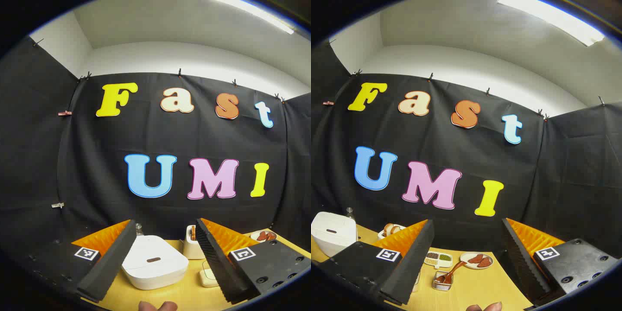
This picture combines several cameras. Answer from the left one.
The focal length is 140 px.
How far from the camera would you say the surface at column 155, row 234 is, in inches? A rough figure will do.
~32 inches

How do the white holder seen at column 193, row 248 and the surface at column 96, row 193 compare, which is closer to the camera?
the white holder seen at column 193, row 248

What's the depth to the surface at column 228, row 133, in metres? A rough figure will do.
~0.84 metres

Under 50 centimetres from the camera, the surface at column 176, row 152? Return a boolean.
false

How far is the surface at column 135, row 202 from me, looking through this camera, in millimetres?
~834 millimetres

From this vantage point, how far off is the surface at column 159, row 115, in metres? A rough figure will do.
~0.88 metres

